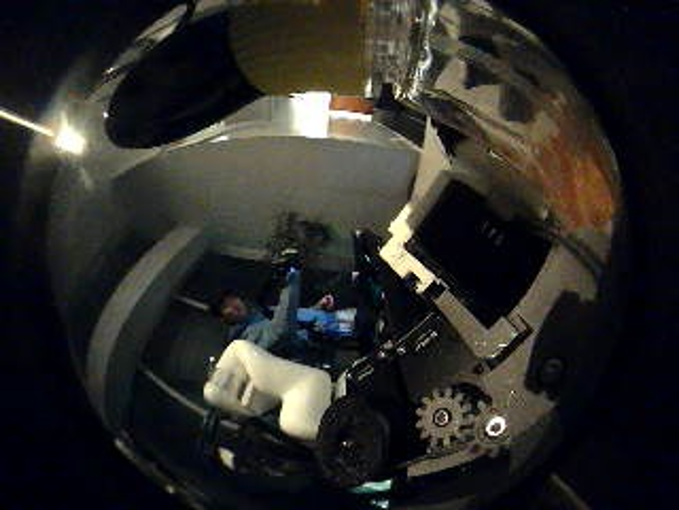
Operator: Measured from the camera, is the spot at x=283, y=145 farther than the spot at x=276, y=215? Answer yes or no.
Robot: No.
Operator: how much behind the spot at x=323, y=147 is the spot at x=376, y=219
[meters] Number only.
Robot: 0.5
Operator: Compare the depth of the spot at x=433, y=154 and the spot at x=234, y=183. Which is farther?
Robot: spot at x=234, y=183
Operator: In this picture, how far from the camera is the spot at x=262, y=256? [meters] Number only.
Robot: 2.7
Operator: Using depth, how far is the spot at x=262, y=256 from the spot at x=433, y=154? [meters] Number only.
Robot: 2.8
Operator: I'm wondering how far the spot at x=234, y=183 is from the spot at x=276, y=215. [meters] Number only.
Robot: 0.8
